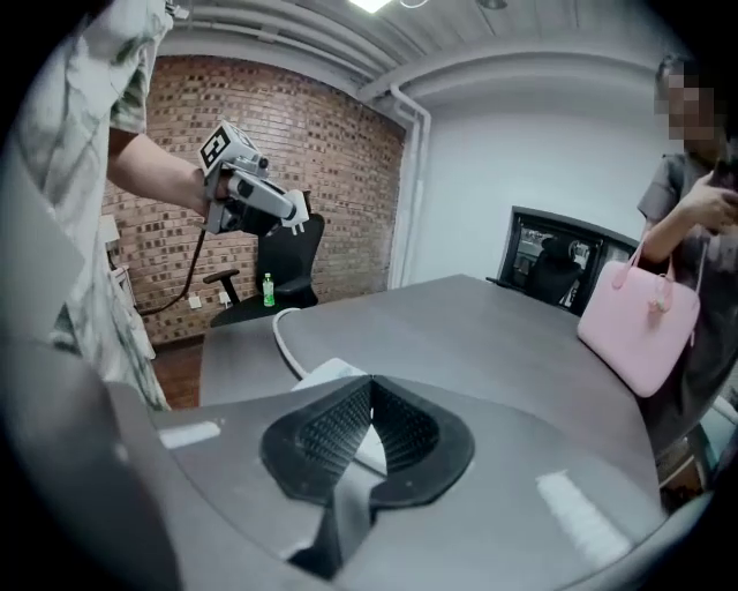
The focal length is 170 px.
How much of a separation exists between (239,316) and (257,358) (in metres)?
0.746

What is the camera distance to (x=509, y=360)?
0.903 ft

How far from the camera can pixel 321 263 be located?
1558 mm

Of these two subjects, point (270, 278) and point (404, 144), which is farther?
point (404, 144)

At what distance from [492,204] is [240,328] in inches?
67.80

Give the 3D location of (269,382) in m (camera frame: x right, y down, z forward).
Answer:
(-0.132, 0.117, 0.194)

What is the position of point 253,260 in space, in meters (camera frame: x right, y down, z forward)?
(-0.886, -0.246, 1.161)

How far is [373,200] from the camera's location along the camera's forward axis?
1680 millimetres

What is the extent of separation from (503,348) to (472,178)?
61.58 inches

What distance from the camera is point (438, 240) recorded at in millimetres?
1571

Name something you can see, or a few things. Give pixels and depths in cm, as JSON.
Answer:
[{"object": "strip", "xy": [331, 371], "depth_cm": 19.2}]

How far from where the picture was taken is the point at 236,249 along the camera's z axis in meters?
1.060

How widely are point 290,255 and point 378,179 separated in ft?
4.306

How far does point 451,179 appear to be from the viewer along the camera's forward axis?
1.358 meters

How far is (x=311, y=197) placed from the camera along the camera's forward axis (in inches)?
50.36

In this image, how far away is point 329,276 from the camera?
166.4 centimetres

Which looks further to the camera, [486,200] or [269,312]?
[486,200]

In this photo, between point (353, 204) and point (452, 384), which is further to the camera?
point (353, 204)
